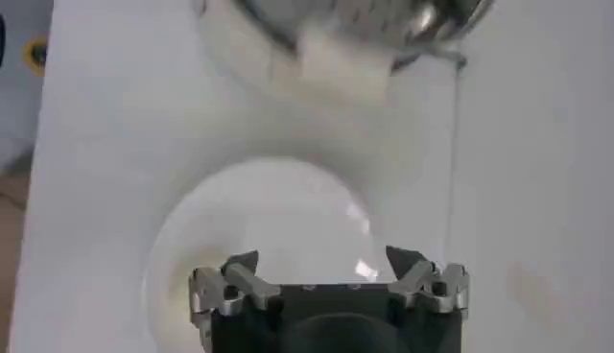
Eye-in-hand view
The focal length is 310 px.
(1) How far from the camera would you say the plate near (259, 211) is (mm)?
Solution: 418mm
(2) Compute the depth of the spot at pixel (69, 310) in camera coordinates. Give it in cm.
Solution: 33.4cm
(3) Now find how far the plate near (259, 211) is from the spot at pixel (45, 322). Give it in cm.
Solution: 25.5cm
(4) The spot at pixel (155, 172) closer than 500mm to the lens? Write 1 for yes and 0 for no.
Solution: 1
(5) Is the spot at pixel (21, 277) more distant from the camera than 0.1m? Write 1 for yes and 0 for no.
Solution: 1
